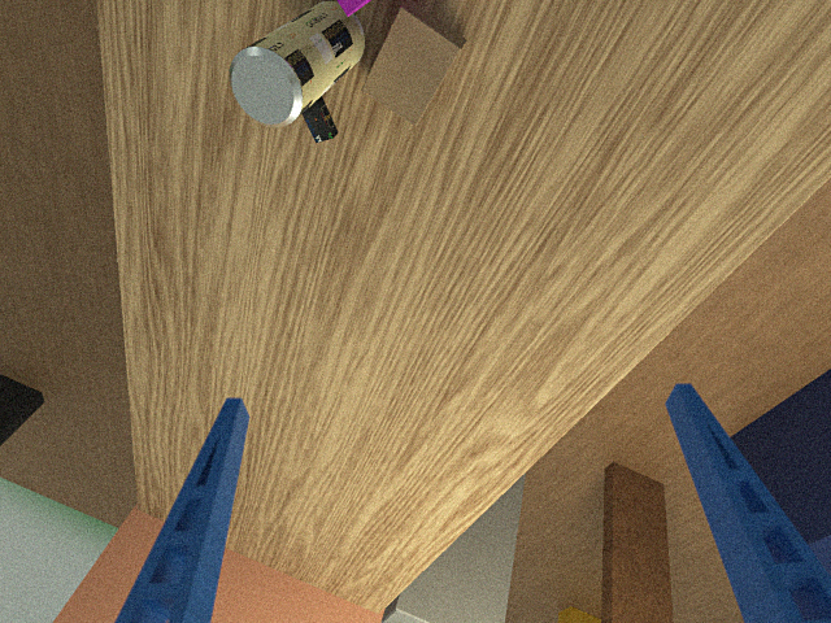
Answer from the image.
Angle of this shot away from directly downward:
44 deg
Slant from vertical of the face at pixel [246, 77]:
90 deg
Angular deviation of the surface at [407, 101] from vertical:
90 deg
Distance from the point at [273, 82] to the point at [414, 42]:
12.9 centimeters
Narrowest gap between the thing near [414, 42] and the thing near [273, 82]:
1.4 centimeters
